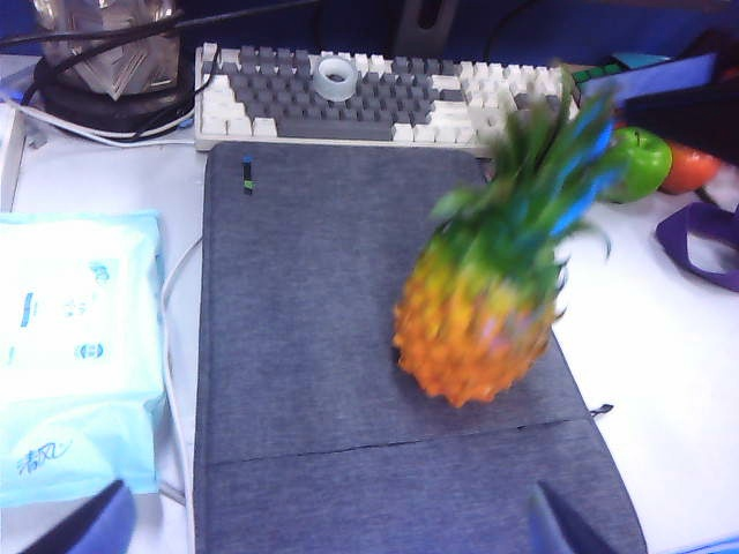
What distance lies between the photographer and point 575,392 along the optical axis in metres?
0.396

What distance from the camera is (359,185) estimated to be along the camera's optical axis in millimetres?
497

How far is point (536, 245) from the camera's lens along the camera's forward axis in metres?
0.286

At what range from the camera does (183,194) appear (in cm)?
48.3

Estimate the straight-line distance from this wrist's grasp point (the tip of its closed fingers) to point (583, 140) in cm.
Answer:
21.8

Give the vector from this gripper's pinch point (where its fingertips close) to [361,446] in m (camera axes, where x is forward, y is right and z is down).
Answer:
(0.243, -0.002, 0.070)

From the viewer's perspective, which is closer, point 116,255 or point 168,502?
point 168,502

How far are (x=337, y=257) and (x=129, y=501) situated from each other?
13.77 inches

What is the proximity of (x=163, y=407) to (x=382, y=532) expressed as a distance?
148mm

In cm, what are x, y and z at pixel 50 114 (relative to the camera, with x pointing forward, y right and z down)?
(49.8, -31.1, -15.5)

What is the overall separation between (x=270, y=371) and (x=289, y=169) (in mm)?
212

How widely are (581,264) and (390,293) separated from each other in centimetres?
21.9

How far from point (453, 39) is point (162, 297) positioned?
484 millimetres

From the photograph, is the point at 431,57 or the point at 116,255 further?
the point at 431,57

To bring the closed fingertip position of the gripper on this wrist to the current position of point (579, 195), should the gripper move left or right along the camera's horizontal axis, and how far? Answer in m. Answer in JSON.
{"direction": "right", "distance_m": 0.110}

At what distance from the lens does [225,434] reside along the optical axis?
0.326m

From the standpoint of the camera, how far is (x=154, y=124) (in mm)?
514

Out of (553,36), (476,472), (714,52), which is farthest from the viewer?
(553,36)

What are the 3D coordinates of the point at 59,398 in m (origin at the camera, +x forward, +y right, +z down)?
(0.294, -0.178, 0.067)

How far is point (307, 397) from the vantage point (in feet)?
1.153

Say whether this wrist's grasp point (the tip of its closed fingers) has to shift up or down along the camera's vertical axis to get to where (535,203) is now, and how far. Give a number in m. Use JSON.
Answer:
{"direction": "up", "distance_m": 0.076}

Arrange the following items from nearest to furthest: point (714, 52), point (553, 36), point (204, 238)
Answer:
point (714, 52) < point (204, 238) < point (553, 36)

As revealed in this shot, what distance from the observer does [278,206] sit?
462mm

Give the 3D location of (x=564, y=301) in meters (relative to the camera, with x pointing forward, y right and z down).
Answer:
(0.489, 0.172, 0.022)

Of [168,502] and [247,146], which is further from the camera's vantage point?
[247,146]

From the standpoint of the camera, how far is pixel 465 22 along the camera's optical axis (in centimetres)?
64.1

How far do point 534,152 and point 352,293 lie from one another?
19.7 cm
